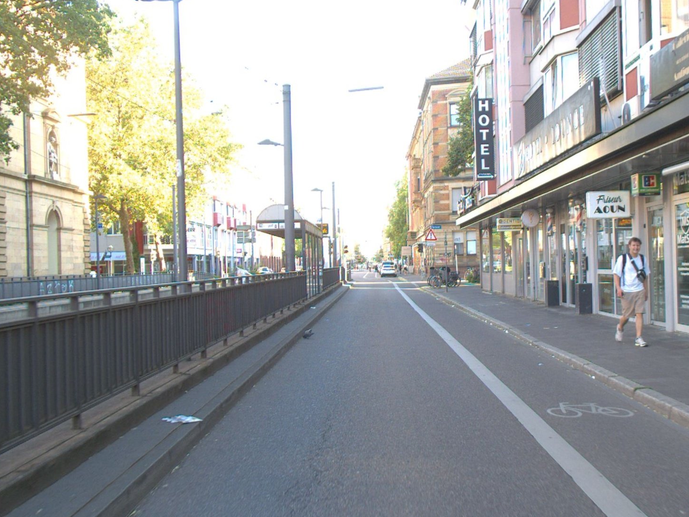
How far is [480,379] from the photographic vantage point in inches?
397

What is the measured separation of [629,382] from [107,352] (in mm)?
5987

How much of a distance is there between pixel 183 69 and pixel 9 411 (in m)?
6.01

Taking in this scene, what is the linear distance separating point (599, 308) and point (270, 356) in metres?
10.2

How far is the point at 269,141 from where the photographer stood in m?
23.0

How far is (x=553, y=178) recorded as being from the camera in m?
18.1

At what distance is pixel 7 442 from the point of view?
4547 mm

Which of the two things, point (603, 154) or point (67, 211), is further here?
point (67, 211)

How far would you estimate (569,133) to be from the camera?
17.0 metres

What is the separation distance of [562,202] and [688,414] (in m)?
15.3

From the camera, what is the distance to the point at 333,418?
7.71 meters

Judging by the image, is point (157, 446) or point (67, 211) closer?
point (157, 446)

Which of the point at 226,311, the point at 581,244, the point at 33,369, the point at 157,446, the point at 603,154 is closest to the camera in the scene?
the point at 33,369

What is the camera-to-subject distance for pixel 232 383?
902 cm

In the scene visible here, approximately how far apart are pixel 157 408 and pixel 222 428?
0.62 meters

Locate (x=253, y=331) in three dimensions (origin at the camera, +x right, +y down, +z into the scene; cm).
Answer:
(-162, 125, 1385)

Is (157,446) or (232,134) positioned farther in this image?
(232,134)

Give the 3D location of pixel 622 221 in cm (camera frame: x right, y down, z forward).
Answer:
(693, -87, 1875)

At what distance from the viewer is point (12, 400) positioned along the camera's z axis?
186 inches

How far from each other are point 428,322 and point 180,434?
46.5 ft

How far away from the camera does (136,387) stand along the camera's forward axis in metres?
6.99

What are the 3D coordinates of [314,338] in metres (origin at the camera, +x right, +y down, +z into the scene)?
(-0.62, 1.61, 16.23)

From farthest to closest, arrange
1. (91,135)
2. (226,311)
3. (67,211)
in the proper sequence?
(91,135) > (67,211) > (226,311)
